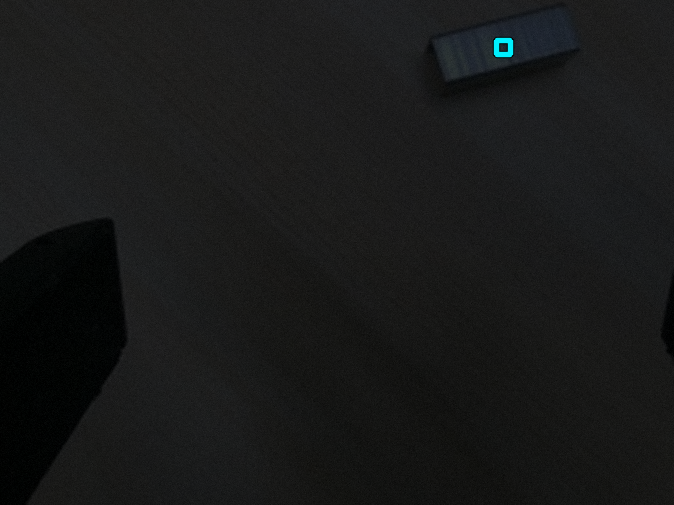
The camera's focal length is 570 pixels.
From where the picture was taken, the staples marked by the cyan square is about 0.13 m away.
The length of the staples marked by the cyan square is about 0.03 m.
